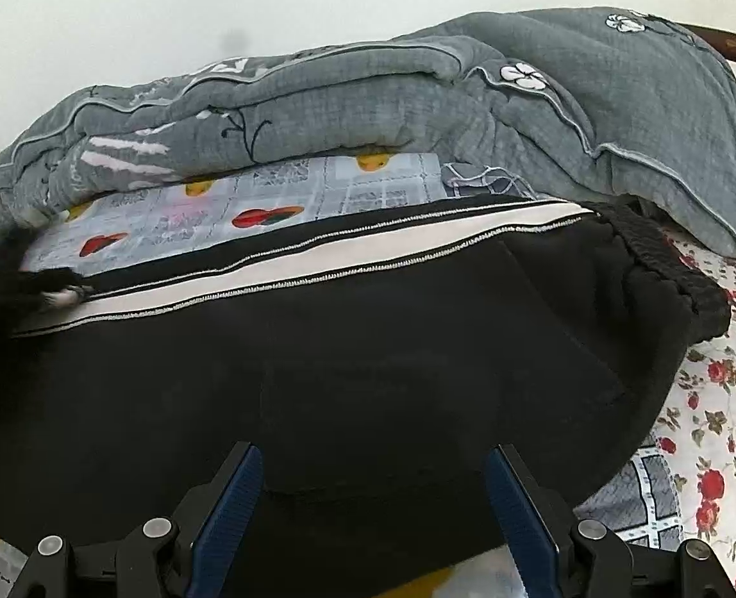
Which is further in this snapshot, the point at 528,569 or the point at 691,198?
the point at 691,198

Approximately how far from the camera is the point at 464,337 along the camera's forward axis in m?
0.21

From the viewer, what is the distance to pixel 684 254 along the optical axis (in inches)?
12.71

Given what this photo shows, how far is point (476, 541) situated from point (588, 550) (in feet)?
0.25

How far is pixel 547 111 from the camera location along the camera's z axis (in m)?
0.41

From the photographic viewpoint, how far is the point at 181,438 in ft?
0.59

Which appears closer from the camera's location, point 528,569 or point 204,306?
point 528,569

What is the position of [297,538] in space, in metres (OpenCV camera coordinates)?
(-0.029, 0.093, 0.133)

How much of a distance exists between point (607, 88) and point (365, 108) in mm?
302

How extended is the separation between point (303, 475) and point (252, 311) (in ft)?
0.44

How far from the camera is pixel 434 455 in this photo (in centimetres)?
15.9

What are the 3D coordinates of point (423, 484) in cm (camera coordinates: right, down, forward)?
(2.3, 7.5, 14.8)

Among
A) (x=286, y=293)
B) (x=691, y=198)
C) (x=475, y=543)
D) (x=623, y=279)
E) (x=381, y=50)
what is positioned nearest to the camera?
(x=475, y=543)

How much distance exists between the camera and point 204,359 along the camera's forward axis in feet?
0.75

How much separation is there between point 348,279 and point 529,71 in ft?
1.40

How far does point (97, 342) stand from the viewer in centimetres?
25.3

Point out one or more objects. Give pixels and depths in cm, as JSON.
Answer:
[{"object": "grey quilt", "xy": [367, 104], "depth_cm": 45.0}]

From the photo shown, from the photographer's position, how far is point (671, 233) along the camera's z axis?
1.189ft
